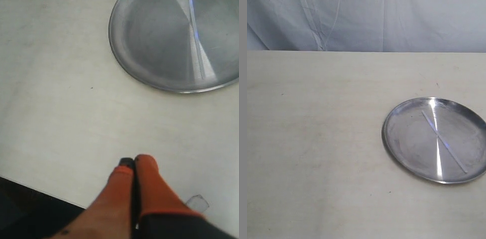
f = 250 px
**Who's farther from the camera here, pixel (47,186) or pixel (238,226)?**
pixel (47,186)

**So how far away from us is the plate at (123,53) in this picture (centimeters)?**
40.6 cm

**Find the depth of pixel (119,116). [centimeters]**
37.7 cm

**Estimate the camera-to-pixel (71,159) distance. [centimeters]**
37.6 cm

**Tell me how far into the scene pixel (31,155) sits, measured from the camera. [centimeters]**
39.7 cm

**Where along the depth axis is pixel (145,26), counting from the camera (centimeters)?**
41.5 cm

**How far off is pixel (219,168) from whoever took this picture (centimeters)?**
31.5 cm

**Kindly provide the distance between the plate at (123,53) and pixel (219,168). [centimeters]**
22.7 cm

